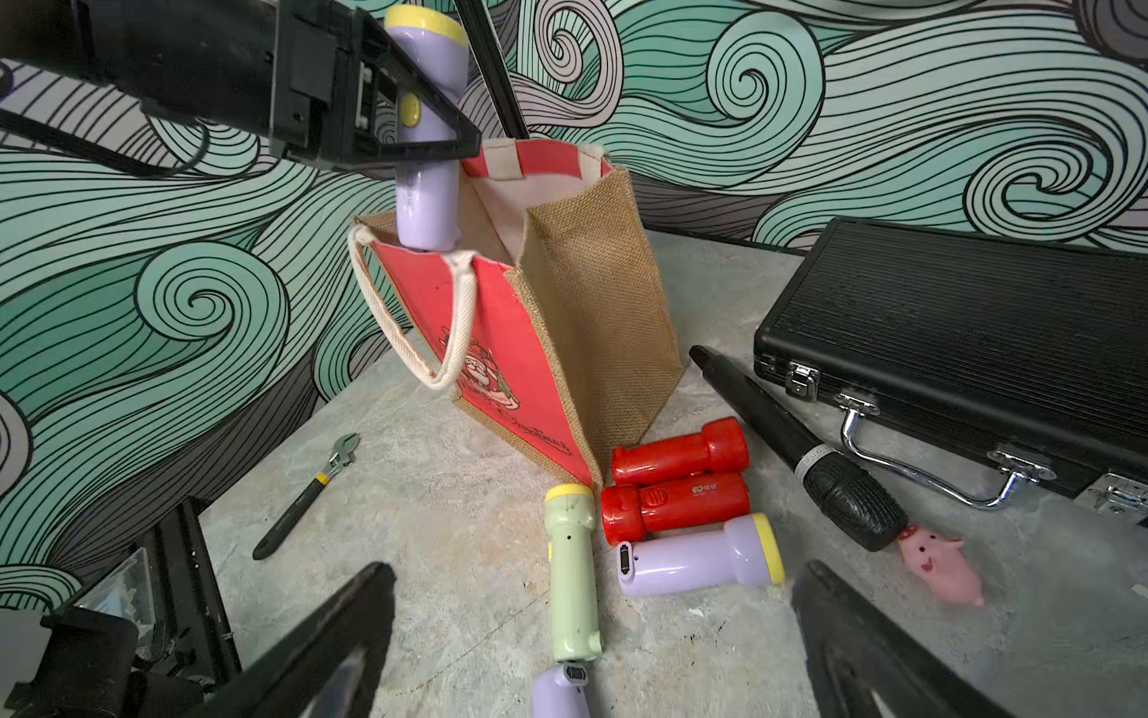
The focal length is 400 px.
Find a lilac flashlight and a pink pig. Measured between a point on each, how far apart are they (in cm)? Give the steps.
Lilac flashlight: at (429, 204), depth ≈ 26.4 cm
Pink pig: at (937, 559), depth ≈ 26.8 cm
Gap in the image plane ≈ 40.2 cm
Depth gap = 26.8 − 26.4 = 0.4 cm
Total distance = √(gap in the image plane² + depth gap²) = √(40.2² + 0.4²) = 40.2 cm
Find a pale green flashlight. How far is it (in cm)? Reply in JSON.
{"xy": [571, 571], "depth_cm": 33.1}
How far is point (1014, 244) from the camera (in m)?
0.374
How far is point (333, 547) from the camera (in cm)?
44.0
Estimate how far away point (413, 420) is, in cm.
53.8
